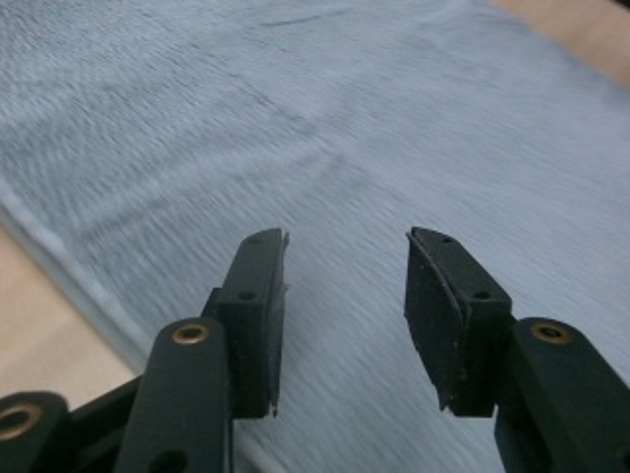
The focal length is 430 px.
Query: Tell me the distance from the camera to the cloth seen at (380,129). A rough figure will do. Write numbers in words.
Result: Nine inches.
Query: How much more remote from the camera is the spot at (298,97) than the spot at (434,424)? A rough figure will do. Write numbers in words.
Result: Three inches.
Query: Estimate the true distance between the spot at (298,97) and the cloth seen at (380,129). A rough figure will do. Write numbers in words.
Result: Two inches.
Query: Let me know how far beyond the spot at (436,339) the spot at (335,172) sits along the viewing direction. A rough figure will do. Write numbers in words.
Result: Four inches.
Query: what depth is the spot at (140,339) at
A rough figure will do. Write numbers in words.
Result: Five inches.
